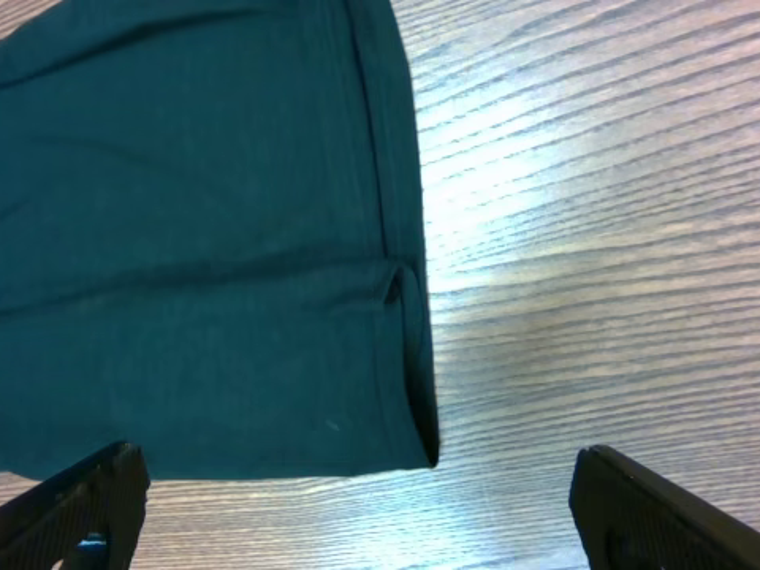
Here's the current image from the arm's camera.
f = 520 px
Please say if the garment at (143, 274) is on the left or right of the tool.
=> left
what depth is the garment at
=> around 32.9 cm
